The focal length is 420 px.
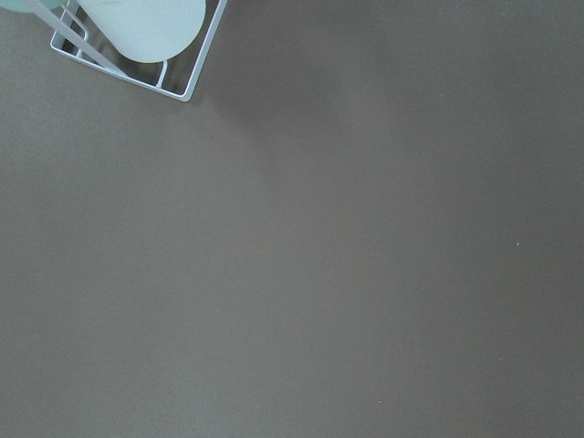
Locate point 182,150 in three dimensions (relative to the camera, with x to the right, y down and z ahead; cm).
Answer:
(-10.0, -6.5, 38.7)

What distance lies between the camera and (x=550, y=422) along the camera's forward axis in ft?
1.21

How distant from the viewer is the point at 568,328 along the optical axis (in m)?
0.37

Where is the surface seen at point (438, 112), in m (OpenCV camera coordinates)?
(0.130, -0.097, 0.378)

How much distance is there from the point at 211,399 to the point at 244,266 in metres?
0.12

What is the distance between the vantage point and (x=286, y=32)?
38.5 cm

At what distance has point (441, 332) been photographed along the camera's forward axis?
0.38 metres

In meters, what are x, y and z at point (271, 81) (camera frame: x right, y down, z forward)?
(-0.019, -0.127, 0.384)

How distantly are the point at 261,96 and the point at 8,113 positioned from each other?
23.7cm

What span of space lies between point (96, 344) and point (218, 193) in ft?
0.58

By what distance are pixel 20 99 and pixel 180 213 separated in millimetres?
185

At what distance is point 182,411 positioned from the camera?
1.257ft

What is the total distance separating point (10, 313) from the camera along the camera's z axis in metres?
0.39

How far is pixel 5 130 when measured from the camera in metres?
0.39

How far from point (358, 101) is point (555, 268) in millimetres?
228

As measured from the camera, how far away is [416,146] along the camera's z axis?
1.241 feet

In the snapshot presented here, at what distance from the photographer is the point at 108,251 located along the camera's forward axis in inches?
15.27

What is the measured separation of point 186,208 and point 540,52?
34.5 cm
